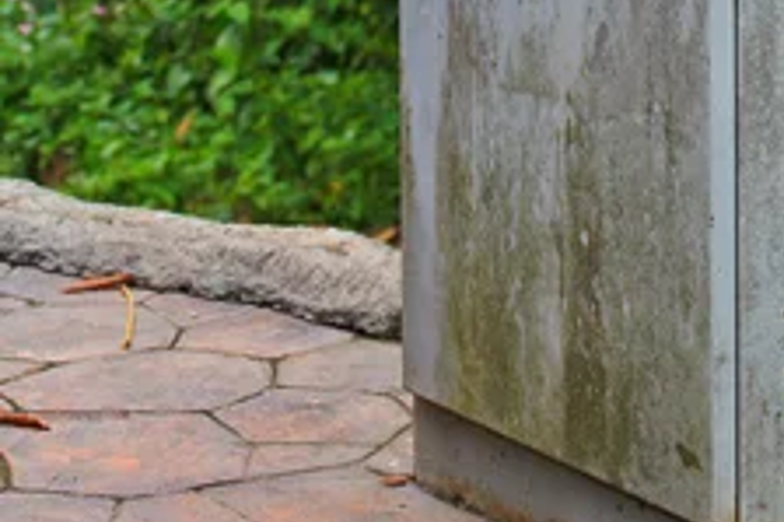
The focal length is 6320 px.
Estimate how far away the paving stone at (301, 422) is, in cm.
1026.6
